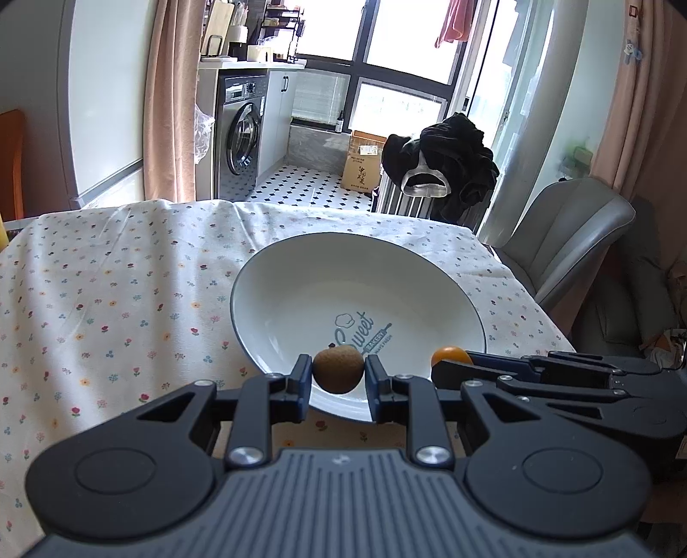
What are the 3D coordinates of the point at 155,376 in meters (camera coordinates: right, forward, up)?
(-0.135, 0.200, -0.066)

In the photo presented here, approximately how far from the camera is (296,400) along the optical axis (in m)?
0.10

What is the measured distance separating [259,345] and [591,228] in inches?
38.64

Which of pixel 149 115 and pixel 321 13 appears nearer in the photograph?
pixel 149 115

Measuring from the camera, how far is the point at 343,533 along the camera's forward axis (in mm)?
39

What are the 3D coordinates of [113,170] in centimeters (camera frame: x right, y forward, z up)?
(-71.3, 77.5, 36.6)

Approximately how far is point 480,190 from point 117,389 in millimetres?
1178

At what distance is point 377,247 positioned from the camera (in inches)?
12.82

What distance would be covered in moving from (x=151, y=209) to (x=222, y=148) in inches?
50.66

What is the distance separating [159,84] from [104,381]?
1.05 meters

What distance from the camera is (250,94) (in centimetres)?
152.7

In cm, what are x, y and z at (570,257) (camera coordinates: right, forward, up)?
(66.5, 74.1, 8.1)

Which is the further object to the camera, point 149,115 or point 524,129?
point 524,129

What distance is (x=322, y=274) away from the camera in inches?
11.93

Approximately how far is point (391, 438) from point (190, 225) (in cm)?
31.3

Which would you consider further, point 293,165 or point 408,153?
point 293,165

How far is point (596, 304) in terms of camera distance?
1.00m

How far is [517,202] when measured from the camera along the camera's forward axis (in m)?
1.11

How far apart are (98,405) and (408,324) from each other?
269mm

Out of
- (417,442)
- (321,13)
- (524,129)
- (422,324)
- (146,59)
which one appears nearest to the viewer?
(417,442)

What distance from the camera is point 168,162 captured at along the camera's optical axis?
0.97 meters

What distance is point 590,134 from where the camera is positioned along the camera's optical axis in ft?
2.85

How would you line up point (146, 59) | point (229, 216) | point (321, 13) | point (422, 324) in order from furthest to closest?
point (321, 13) → point (146, 59) → point (229, 216) → point (422, 324)
